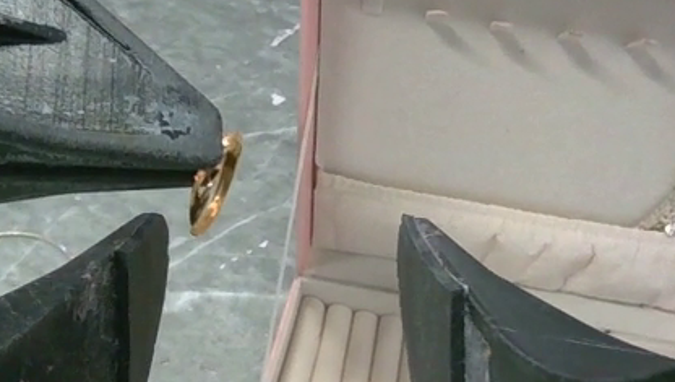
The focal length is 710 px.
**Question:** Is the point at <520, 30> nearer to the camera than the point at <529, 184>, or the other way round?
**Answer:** the point at <520, 30>

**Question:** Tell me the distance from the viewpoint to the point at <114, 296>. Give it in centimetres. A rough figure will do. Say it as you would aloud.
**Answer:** twelve centimetres

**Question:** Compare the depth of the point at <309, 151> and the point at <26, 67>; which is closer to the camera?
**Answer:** the point at <26, 67>

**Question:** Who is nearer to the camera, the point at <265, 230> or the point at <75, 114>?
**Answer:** the point at <75, 114>

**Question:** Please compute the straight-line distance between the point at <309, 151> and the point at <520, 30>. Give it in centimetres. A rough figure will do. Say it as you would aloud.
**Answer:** eleven centimetres

